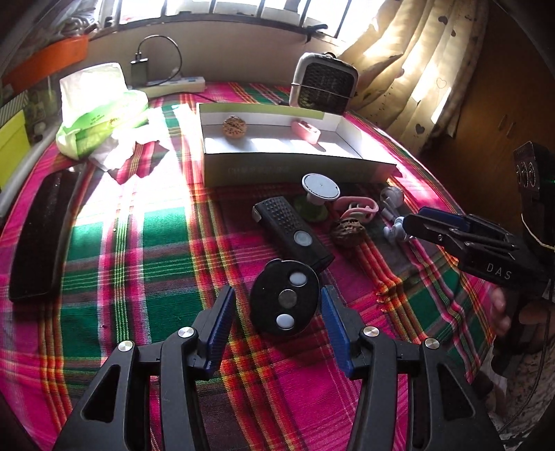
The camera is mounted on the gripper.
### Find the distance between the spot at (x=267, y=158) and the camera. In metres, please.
0.178 metres

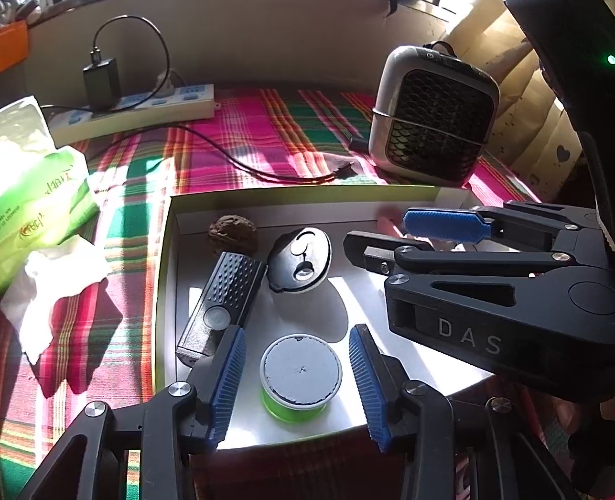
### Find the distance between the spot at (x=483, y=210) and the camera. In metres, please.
0.139 metres

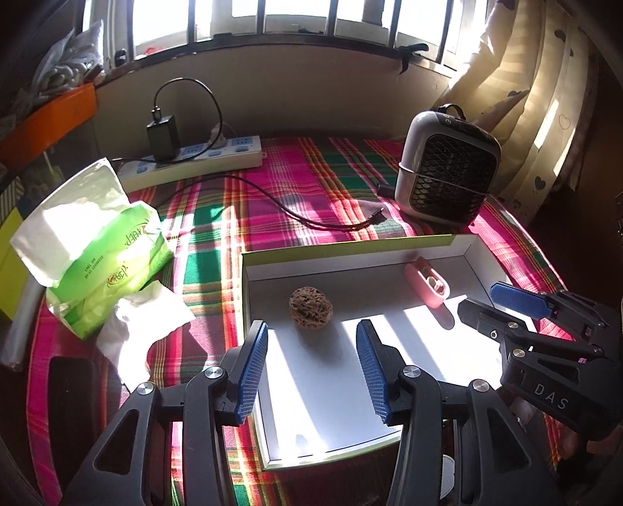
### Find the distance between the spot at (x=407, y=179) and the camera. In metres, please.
0.240 metres

